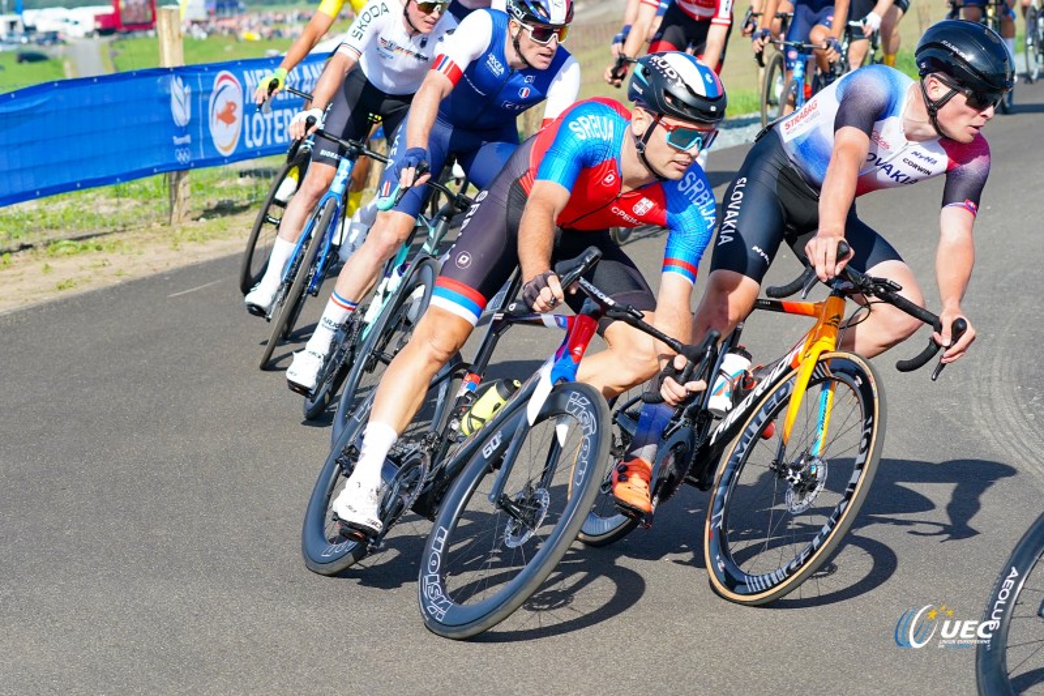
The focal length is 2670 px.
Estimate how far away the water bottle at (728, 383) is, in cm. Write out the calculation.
Edges: (744, 348), (712, 413)
Real span ≈ 29.7 cm
Span in the image = √((744 - 712)² + (413 - 348)²) = 72 px
Depth = focal length · real span / span in the image = 2670 · 29.7 / 72 = 1101.4 cm
